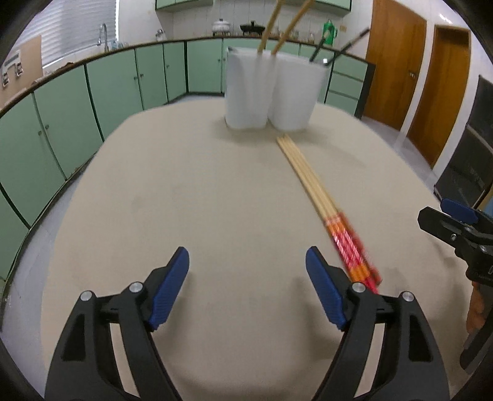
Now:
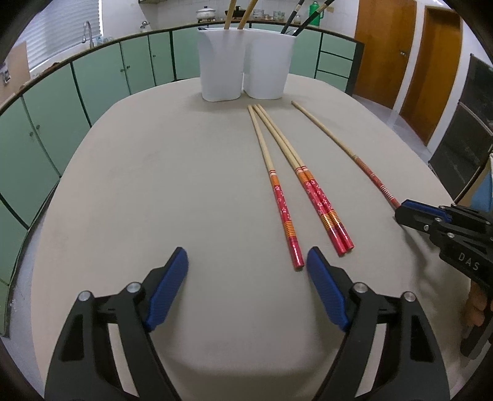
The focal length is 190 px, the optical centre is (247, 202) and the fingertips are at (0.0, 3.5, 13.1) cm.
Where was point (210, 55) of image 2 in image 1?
[240, 81]
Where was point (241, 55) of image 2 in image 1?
[272, 83]
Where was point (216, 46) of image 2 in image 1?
[247, 72]
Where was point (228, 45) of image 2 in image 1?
[260, 73]
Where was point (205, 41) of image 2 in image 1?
[237, 64]
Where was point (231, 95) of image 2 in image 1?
[257, 124]
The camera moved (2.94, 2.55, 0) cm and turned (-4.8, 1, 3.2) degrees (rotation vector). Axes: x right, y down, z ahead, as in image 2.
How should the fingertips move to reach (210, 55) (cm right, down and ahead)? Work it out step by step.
Same point in image 1: (240, 81)
Lens distortion: too large to triangulate
Depth ≈ 20.7 cm
Right of the camera ≈ -5.4 cm
Down from the camera ≈ -20.8 cm
From the fingertips = (right, down, depth) − fingertips = (-5.4, -20.8, 20.7) − (0.0, 3.5, 13.1) = (-5.4, -24.3, 7.6) cm
Between the fingers? no
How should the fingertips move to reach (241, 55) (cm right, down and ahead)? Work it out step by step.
Same point in image 1: (272, 83)
Lens distortion: too large to triangulate
Depth ≈ 21.8 cm
Right of the camera ≈ -0.9 cm
Down from the camera ≈ -21.6 cm
From the fingertips = (right, down, depth) − fingertips = (-0.9, -21.6, 21.8) − (0.0, 3.5, 13.1) = (-0.9, -25.1, 8.7) cm
Between the fingers? no
